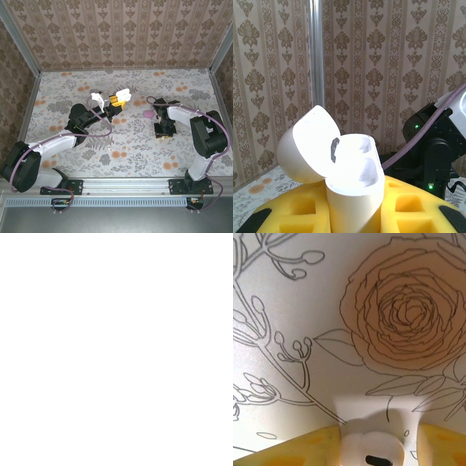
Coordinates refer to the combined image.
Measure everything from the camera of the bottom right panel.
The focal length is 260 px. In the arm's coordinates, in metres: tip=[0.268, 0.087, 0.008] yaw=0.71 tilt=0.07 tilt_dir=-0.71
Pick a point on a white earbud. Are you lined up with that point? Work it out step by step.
White earbud: at (367, 447)
Spot straight below the gripper: (379, 437)
Gap right in the image ≈ -0.004 m
Gap up in the image ≈ 0.001 m
Image right, in the arm's axes = (cos(yaw), sin(yaw)) = (cos(0.71), sin(0.71)) = (0.758, 0.652)
Image up, in the arm's axes = (-sin(yaw), cos(yaw)) = (-0.652, 0.758)
Move = gap right × image right + gap up × image up = -0.004 × (0.758, 0.652) + 0.001 × (-0.652, 0.758) = (-0.004, -0.002) m
Goal = tip + move = (0.268, 0.087) + (-0.004, -0.002) = (0.264, 0.085) m
Length of the move = √((-0.004)² + (-0.002)²) = 0.004 m
Lined up (within 0.02 m)? 0.004 < 0.02, so yes
